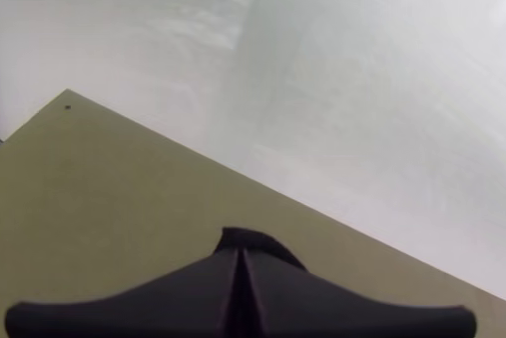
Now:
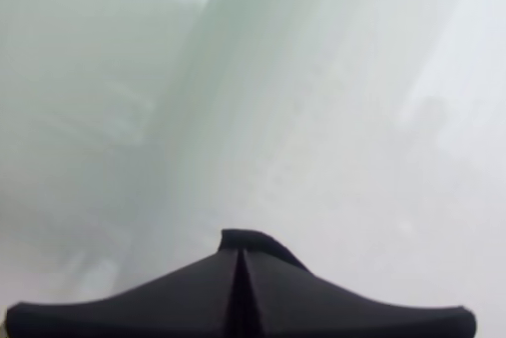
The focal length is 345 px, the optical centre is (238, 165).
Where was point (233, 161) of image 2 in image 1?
out of view
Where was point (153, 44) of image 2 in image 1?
out of view
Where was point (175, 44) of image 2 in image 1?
out of view
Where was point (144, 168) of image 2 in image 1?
out of view
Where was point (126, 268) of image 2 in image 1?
out of view
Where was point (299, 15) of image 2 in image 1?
out of view
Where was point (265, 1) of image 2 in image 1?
out of view
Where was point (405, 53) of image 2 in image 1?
out of view
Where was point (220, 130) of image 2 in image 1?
out of view
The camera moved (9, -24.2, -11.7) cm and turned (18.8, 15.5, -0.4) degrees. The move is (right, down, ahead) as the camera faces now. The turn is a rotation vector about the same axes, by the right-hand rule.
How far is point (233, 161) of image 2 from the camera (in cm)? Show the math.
Same point in image 1: out of view, so can't triangulate
Estimated depth ≈ 42.7 cm
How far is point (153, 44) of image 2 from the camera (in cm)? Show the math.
Same point in image 1: out of view, so can't triangulate
Estimated depth ≈ 38.8 cm
